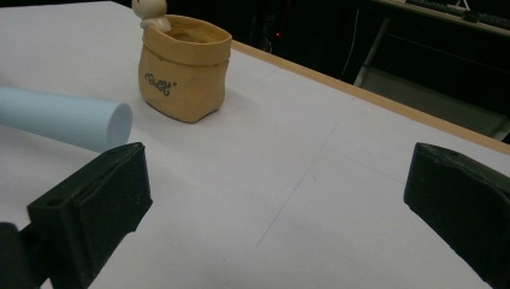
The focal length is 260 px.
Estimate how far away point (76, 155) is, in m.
0.192
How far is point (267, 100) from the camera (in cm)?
31.5
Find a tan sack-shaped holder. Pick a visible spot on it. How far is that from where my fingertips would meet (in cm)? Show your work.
Where the fingertips would meet: pixel (275, 159), depth: about 11.2 cm
Tan sack-shaped holder: pixel (184, 57), depth: about 21.1 cm
Forward = object depth - fingertip depth = 21.1 - 11.2 = 9.9 cm
Right of the fingertips: about -6.5 cm
Down from the fingertips: about -7.7 cm
Straight-line distance = sqrt(forward^2 + right^2 + down^2) = sqrt(9.9^2 + (-6.5)^2 + (-7.7)^2) = 14.1 cm
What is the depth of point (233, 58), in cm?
39.9
